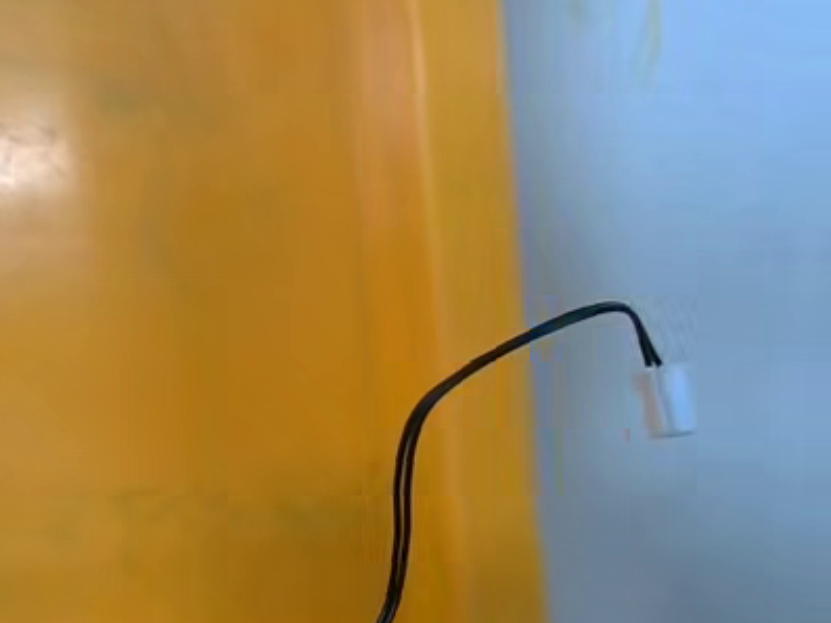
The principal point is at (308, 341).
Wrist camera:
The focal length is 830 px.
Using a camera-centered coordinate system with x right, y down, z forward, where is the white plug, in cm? 9.7, 1.6, 22.0
